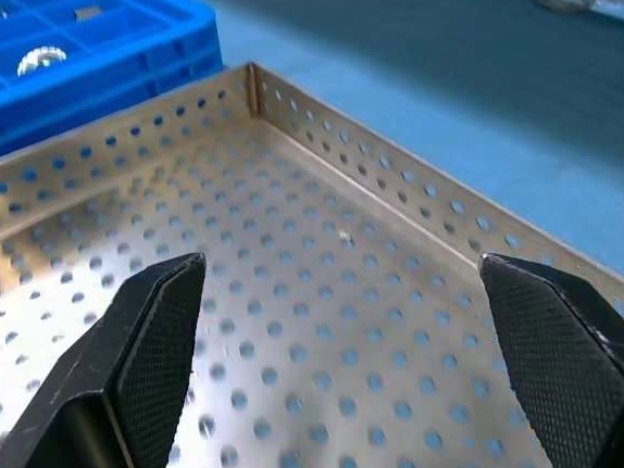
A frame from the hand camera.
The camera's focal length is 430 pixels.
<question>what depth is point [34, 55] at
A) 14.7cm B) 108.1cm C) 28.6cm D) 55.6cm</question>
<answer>C</answer>
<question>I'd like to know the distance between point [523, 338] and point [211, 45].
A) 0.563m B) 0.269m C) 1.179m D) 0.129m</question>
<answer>B</answer>
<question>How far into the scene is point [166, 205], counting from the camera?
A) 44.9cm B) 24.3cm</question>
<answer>B</answer>
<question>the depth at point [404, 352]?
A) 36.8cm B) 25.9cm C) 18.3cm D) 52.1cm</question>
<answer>C</answer>
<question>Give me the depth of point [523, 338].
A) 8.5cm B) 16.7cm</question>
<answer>A</answer>
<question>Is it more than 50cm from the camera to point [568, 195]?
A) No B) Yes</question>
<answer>A</answer>
